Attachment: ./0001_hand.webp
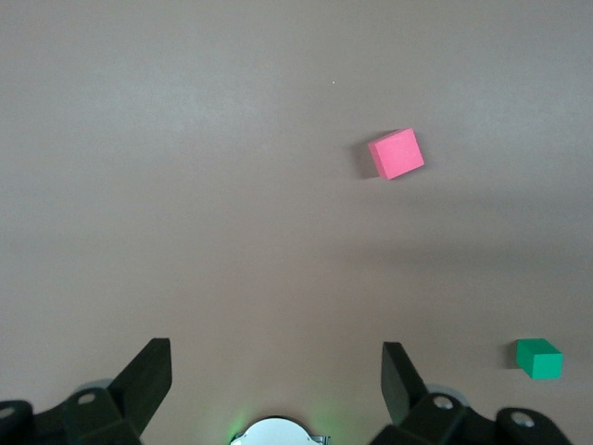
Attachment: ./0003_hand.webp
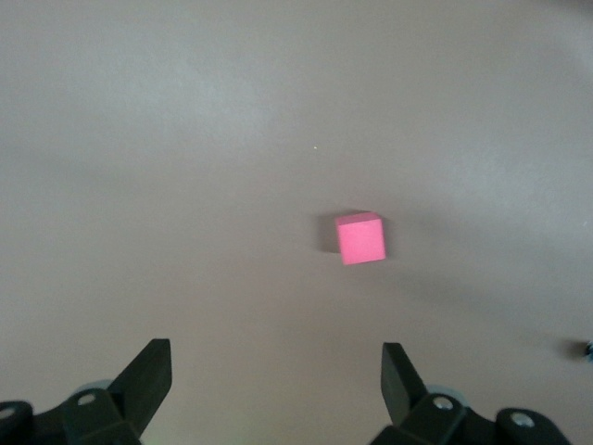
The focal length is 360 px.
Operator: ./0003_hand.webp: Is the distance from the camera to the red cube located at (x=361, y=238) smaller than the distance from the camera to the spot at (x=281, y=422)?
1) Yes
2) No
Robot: 1
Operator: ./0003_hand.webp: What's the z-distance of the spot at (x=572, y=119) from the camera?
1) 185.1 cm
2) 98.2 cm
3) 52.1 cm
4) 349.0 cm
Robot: 3
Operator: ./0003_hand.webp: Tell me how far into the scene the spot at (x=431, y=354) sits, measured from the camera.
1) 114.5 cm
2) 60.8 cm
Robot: 2
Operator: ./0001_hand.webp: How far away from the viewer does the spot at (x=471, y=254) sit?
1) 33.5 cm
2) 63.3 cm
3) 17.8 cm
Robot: 2
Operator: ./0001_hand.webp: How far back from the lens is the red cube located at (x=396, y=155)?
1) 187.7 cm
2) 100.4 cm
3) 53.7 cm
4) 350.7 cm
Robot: 3
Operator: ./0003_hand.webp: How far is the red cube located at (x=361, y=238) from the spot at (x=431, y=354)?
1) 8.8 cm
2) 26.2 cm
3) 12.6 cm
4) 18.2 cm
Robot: 2
